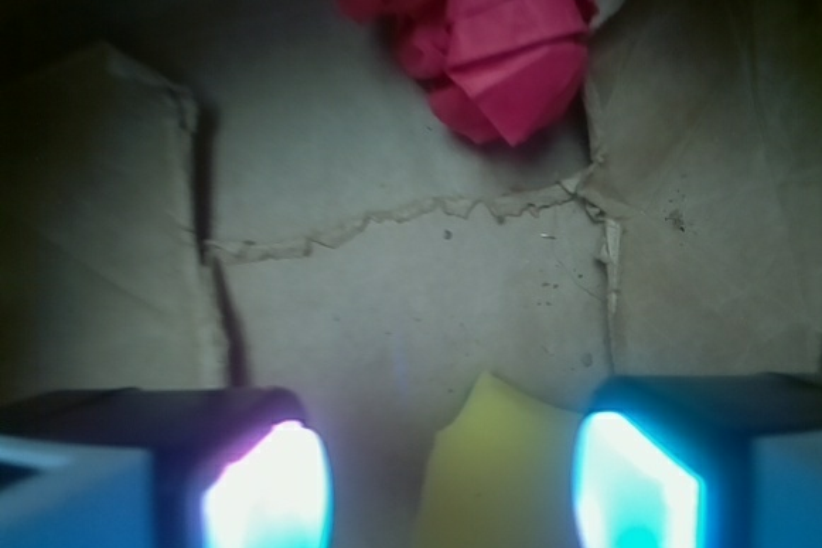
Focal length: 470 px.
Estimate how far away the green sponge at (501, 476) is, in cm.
13.0
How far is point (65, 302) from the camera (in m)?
0.12
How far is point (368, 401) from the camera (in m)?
0.13
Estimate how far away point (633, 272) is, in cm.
12.6
